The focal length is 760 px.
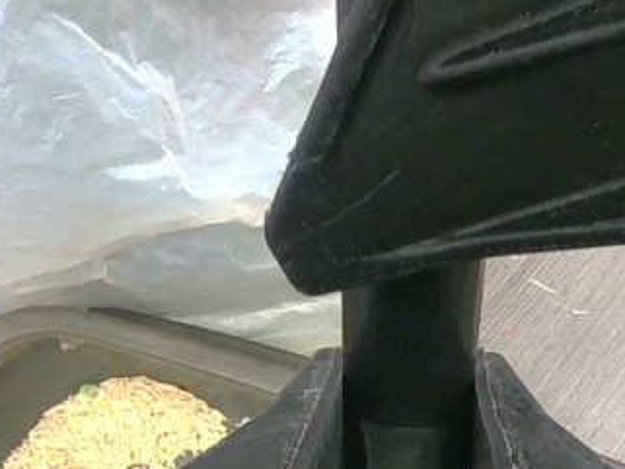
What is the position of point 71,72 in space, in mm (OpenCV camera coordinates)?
(-70, -47, 237)

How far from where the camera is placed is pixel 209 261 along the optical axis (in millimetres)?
331

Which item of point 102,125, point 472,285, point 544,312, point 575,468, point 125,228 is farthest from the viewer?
point 544,312

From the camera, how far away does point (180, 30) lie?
26.3 centimetres

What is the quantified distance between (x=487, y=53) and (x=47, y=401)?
0.367 meters

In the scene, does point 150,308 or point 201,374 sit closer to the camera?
point 201,374

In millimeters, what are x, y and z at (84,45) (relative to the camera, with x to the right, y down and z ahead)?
(-67, -56, 239)

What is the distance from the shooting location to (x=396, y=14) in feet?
0.272

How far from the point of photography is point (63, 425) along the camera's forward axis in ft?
1.321

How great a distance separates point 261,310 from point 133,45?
0.539 feet

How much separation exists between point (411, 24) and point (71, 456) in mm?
367

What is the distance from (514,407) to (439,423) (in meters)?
0.013

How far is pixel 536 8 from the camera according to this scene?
79mm

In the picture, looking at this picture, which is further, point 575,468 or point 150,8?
point 150,8

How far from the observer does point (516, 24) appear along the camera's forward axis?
0.080 m

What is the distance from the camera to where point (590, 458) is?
0.085 metres

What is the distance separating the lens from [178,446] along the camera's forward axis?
1.302 feet

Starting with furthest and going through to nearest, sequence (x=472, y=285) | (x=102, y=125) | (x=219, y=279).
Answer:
(x=219, y=279)
(x=102, y=125)
(x=472, y=285)

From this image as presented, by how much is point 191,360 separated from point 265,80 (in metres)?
0.116

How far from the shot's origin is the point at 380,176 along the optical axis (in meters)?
0.093

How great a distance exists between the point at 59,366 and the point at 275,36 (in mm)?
197

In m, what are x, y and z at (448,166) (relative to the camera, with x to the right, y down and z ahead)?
(0.016, -0.008, 0.090)
